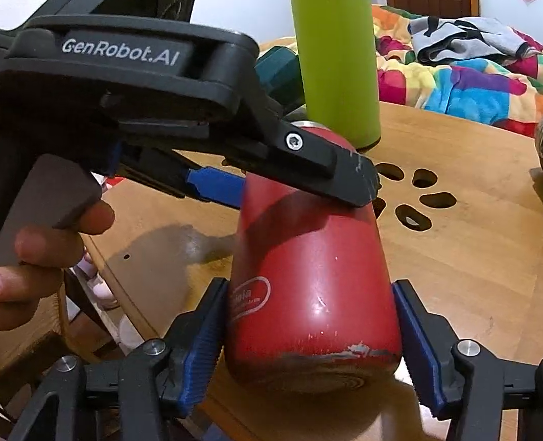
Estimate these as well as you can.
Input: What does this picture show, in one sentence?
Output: It shows a black gripper holding a worn red object over a wooden tabletop, with a green cylinder and a colourful blanket behind.
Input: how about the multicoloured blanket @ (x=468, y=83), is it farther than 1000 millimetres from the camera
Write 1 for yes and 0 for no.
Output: 0
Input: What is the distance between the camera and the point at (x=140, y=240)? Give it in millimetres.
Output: About 228 millimetres.
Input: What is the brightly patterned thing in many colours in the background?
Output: It is a blanket or similar piece of bedding.
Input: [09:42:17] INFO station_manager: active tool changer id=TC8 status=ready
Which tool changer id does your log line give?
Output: The tool changer id is TC8.
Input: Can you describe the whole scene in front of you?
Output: A black gripper is closed around a shiny red, rounded object above a wooden surface with several dark oval holes in it. A green cylinder stands behind it, and a brightly patterned blanket with a grey and black item on top is in the background. Someone's fingers are visible at the left edge.
